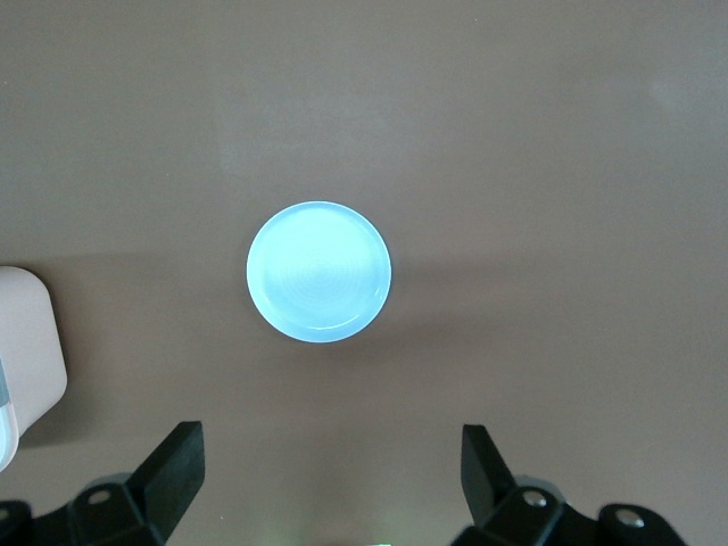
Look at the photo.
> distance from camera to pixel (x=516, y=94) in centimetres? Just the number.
55.0
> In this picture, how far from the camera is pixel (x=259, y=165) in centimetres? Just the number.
55.4
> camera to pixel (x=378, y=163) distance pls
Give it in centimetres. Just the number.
55.9
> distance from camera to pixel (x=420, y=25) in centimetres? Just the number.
53.1
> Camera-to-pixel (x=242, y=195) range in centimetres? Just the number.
56.0
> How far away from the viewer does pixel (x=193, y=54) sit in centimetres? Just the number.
52.6
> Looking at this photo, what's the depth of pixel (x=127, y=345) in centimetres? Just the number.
59.0
